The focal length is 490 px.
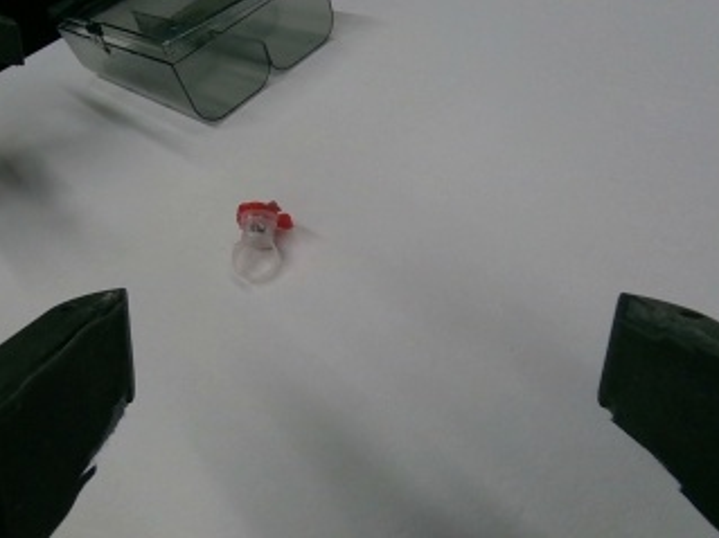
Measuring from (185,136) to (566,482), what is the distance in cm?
26.8

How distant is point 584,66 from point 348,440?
214 millimetres

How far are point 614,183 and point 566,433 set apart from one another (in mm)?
105

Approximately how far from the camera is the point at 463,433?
0.150 meters

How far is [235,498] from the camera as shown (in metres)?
0.150

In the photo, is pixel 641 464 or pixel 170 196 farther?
pixel 170 196

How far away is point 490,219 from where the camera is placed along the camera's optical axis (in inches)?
7.90

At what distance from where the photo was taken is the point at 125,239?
9.62 inches

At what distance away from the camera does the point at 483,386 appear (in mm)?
158

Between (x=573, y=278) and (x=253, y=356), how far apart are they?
0.118 m

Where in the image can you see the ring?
[260,239]

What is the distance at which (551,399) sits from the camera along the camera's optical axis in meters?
0.151

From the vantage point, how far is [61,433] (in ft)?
0.196

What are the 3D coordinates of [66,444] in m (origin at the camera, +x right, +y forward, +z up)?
(-0.039, 0.061, -0.023)

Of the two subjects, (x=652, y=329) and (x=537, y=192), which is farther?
(x=537, y=192)

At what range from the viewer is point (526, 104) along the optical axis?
241 mm

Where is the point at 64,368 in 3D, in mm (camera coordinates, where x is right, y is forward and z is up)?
(-38, 59, -13)

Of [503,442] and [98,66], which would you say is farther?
[98,66]
